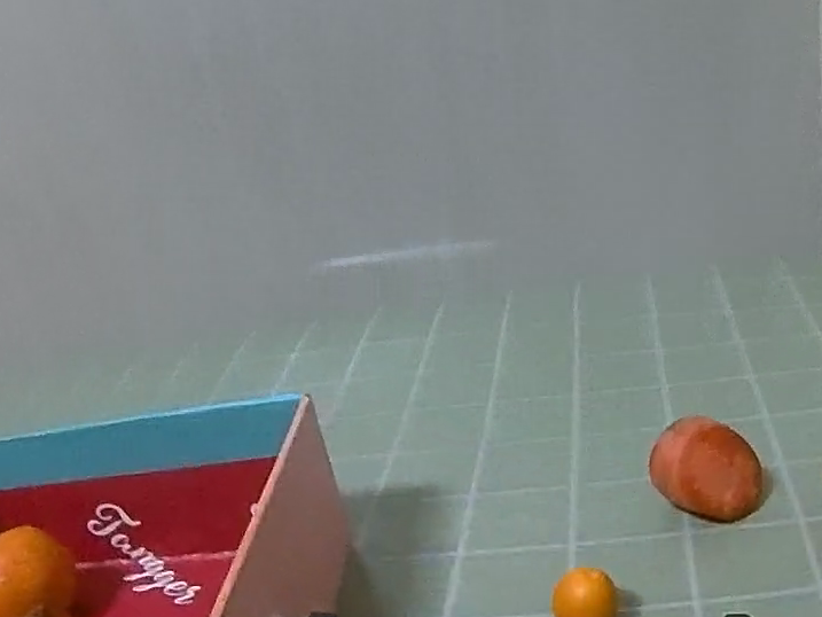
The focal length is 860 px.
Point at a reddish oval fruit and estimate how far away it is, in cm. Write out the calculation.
Pixel: (705, 467)
Edges: (654, 443), (762, 497)
Size in the image = sqrt((762 - 654)^2 + (497 - 443)^2) = 121 px
Physical size: about 3.9 cm
Distance from the camera = focal length * physical size / size in the image = 860 * 3.9 / 121 = 27.7 cm
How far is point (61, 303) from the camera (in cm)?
55.5
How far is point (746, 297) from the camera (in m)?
0.421
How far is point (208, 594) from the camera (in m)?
0.271
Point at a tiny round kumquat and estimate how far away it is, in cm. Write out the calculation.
Pixel: (585, 601)
Edges: (550, 603), (623, 603)
Size in the image = 623 - 550 = 73 px
Physical size: about 2.0 cm
Distance from the camera = focal length * physical size / size in the image = 860 * 2.0 / 73 = 23.6 cm
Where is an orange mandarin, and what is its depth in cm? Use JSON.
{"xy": [22, 575], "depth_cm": 24.6}
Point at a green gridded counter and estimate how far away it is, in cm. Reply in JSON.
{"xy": [761, 367], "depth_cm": 35.5}
